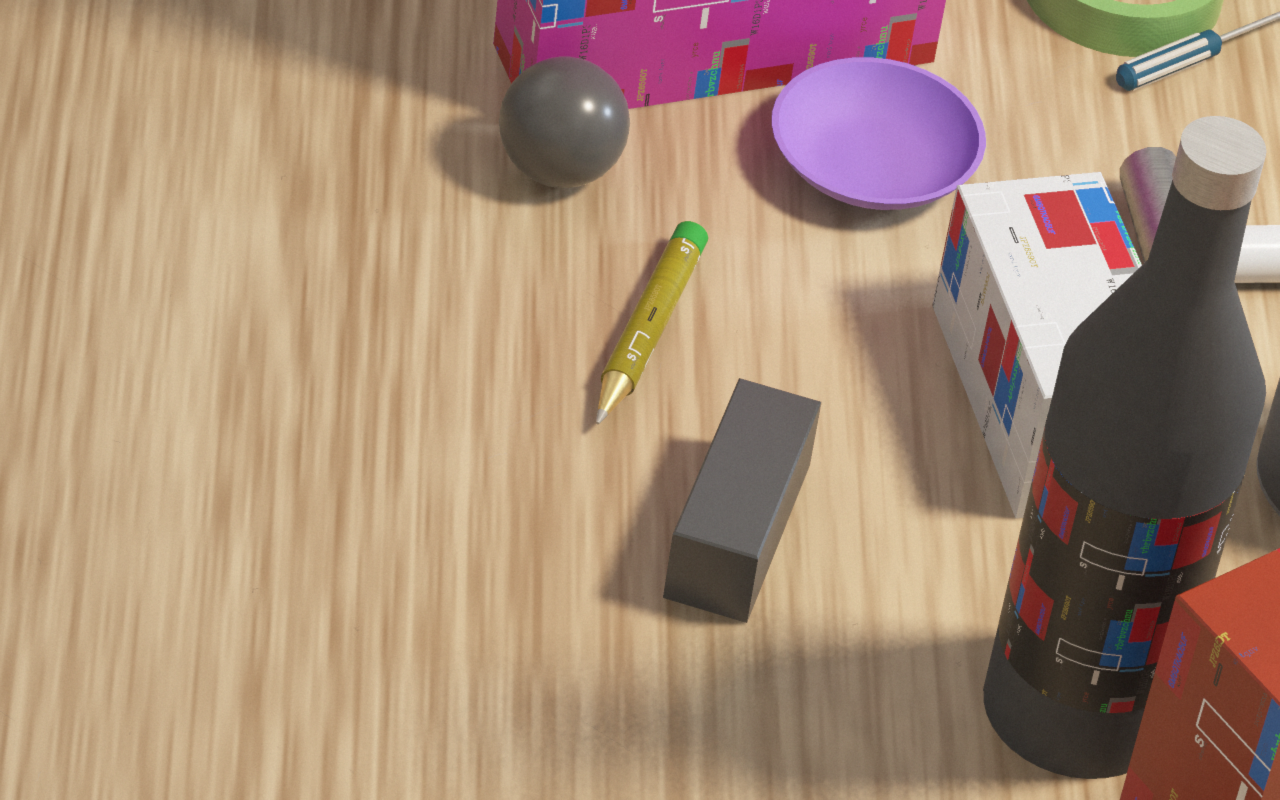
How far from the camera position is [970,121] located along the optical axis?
1.968 metres

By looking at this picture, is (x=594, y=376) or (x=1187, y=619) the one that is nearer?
(x=1187, y=619)

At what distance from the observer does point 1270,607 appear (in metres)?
1.555

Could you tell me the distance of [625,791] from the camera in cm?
170.8

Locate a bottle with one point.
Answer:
(1133,474)

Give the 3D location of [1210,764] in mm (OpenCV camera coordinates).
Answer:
(202, 129, 1575)

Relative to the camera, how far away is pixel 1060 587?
1.670m

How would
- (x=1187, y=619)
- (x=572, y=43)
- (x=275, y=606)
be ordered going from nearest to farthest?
(x=1187, y=619) < (x=275, y=606) < (x=572, y=43)

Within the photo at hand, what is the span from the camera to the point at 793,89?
1.970 metres

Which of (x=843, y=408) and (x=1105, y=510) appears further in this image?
(x=843, y=408)

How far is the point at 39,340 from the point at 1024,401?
0.408 m

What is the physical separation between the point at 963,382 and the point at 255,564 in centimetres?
31.7

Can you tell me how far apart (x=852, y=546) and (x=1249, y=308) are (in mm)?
237

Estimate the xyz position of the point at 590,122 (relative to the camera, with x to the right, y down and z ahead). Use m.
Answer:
(-0.021, -0.119, 1.903)

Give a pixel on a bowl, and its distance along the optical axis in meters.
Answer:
[878, 132], 1.981 meters

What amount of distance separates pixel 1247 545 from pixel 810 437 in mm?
188

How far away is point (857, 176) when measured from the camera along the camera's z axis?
195.9cm

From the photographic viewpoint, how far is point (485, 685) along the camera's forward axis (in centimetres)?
173.9

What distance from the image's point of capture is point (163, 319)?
6.106 ft
